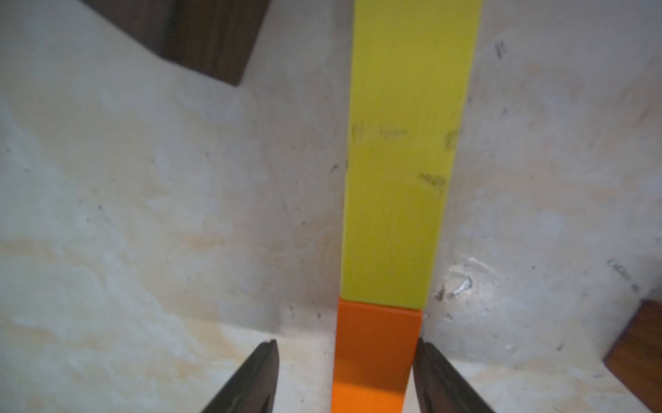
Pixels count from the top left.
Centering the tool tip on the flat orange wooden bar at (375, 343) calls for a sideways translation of 1.3 centimetres to the right.
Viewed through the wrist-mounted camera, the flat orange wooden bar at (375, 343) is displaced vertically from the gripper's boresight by 1.6 centimetres up.
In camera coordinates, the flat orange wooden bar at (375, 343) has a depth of 8.0 centimetres.
